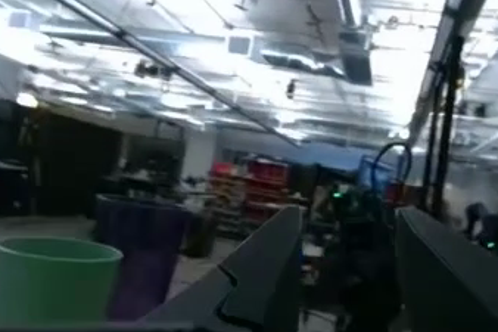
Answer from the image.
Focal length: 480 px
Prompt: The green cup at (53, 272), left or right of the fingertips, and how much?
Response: It's 18.7 cm left.

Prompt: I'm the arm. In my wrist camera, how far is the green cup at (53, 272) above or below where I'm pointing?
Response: 13.2 cm down relative to the gripper axis.

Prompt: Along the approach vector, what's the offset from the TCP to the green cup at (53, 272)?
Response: 17.6 cm along the approach axis.

